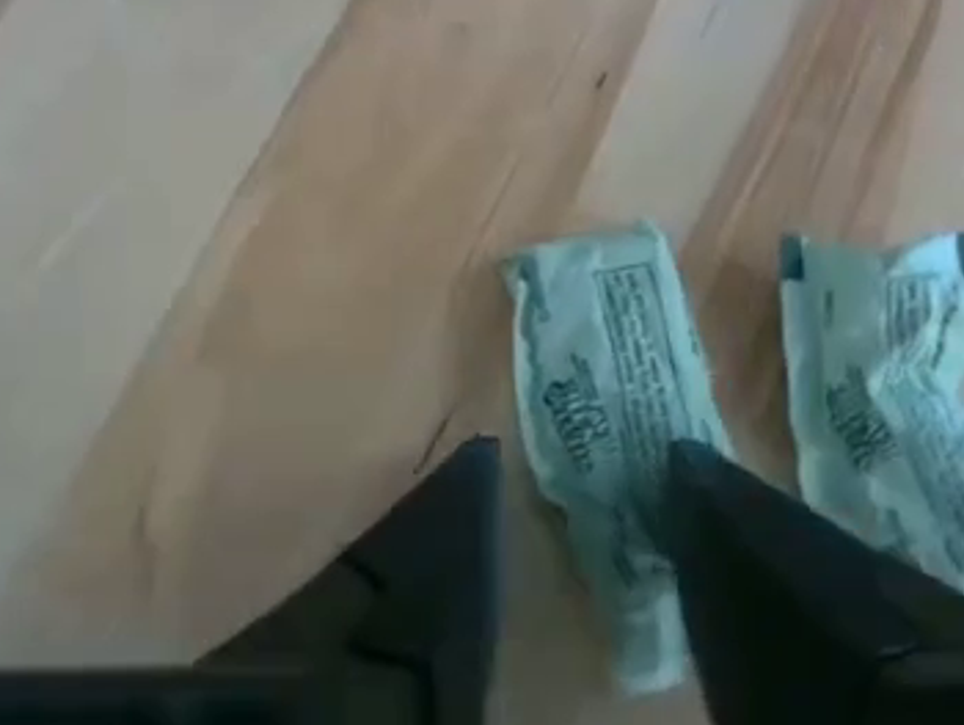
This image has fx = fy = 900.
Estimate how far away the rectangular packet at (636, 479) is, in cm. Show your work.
Real span ≈ 4.8 cm
Edge pixels: (568, 237), (686, 656)
Span in the image = √((686 − 568)² + (656 − 237)²) = 435 px
Depth = focal length × real span / span in the image = 900 × 4.8 / 435 = 9.9 cm
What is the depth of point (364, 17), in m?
0.124
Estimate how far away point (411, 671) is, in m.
0.060
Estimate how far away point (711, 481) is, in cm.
9.1
